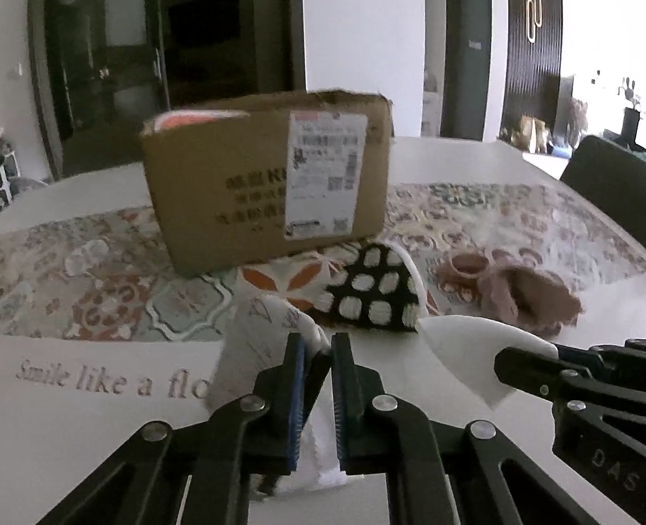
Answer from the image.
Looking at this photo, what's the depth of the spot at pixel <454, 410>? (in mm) 189 mm
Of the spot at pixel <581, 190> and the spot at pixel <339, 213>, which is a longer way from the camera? the spot at pixel <581, 190>
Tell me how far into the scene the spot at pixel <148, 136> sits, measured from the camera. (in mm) 218 mm
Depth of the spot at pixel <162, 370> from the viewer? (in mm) 219 mm
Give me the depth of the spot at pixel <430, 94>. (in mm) 3215 mm
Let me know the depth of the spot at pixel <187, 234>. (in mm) 281 mm
